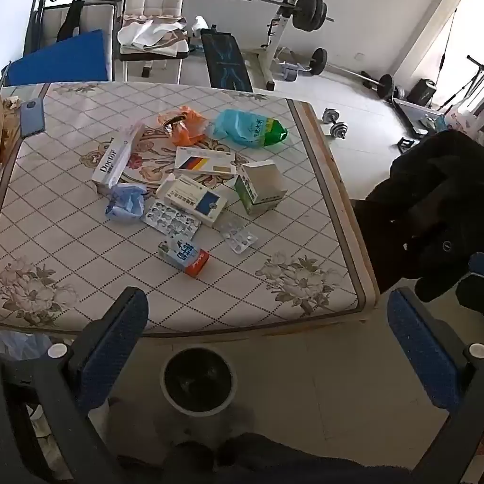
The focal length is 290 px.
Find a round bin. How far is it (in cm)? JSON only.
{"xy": [199, 378], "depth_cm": 94.4}
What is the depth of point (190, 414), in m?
0.71
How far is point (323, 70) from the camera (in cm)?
287.3
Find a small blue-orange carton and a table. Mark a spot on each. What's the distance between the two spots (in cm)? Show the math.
Small blue-orange carton: pixel (185, 257), depth ≈ 51.4 cm
Table: pixel (326, 176), depth ≈ 79.5 cm
Difference across the image ≈ 35.8 cm
Depth difference = 79.5 − 51.4 = 28.1 cm
Total distance = √(difference across the image² + depth difference²) = √(35.8² + 28.1²) = 45.5 cm
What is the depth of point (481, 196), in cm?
86.1
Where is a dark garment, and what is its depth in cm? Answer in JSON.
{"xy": [449, 209], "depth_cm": 97.8}
